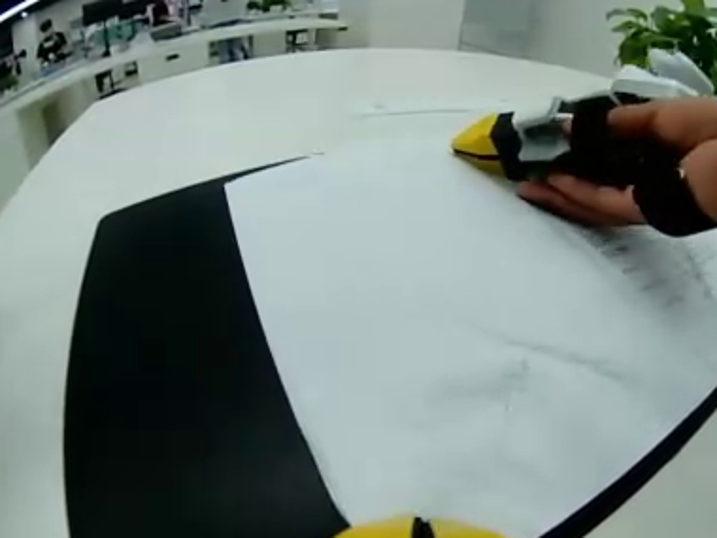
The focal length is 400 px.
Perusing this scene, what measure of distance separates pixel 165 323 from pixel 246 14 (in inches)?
181.93

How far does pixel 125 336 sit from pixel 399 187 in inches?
7.83

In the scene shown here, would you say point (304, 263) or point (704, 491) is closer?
point (704, 491)

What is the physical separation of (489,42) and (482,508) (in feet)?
12.102

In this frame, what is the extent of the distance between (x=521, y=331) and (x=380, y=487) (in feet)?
0.318

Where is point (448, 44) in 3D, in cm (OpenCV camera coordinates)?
(60.6, -177.2, 268.7)

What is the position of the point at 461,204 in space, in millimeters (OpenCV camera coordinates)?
(67, -44, 258)

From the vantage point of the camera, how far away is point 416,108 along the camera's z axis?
46.2 cm

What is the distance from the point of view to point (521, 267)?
0.675 ft

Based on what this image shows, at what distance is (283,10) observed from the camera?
4.478 m

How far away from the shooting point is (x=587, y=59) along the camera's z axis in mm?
2203

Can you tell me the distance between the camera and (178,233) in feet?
0.822

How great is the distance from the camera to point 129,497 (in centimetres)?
11.6

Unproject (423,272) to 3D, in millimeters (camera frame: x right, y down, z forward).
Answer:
(34, 2, 205)

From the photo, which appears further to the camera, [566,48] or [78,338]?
[566,48]

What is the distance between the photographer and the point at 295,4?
4690mm

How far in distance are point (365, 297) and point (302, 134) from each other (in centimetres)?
25.0

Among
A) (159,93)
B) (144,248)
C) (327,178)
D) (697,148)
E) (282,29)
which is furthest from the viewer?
(282,29)

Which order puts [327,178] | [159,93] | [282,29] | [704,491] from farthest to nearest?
[282,29] → [159,93] → [327,178] → [704,491]

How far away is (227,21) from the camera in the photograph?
3.495 m

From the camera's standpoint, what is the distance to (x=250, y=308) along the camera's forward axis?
0.192 m

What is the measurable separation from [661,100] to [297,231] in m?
0.229
